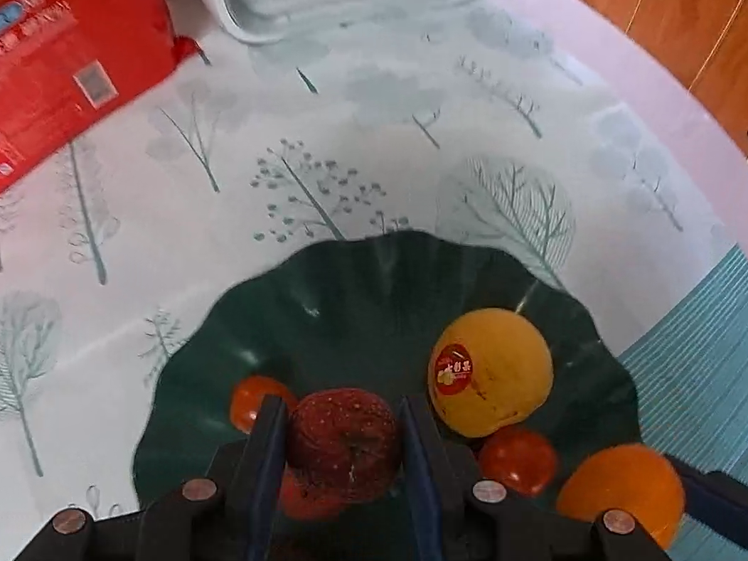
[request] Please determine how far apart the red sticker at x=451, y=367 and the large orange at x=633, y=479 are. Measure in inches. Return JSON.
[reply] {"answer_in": 3.3}
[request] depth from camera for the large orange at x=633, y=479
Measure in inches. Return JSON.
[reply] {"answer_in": 3.8}
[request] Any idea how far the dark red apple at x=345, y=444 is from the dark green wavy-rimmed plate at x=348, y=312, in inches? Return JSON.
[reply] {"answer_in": 4.5}
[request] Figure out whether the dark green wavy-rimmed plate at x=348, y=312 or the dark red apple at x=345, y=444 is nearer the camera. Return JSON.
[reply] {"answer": "dark red apple"}
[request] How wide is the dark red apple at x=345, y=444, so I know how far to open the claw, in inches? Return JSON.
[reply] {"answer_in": 1.2}
